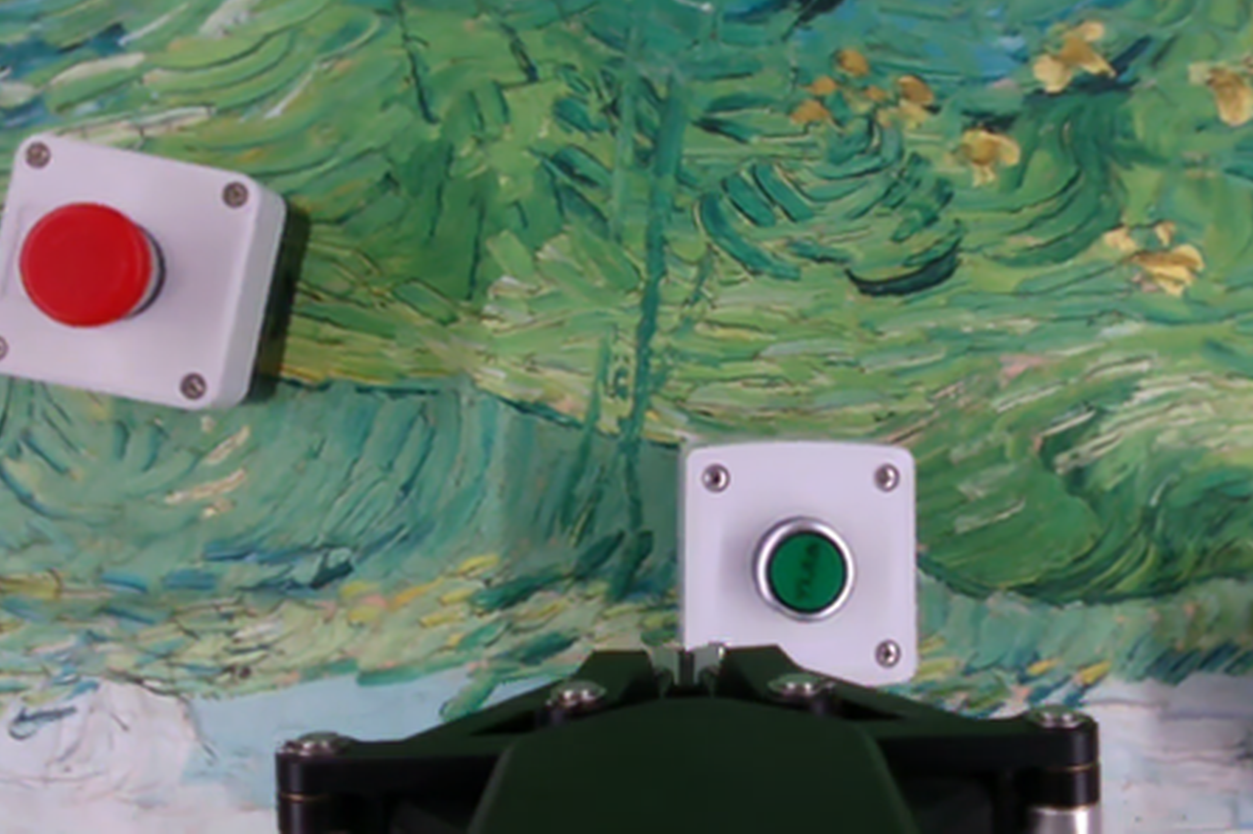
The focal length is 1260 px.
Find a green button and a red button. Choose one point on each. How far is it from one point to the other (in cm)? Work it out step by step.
Green button: at (807, 565), depth ≈ 37.1 cm
Red button: at (88, 262), depth ≈ 35.6 cm
Gap across the image ≈ 22.1 cm
Depth gap = 37.1 − 35.6 = 1.5 cm
Distance = √(gap across the image² + depth gap²) = √(22.1² + 1.5²) = 22.2 cm
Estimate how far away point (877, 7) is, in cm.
46.5
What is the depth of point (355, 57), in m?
0.453
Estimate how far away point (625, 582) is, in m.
0.452
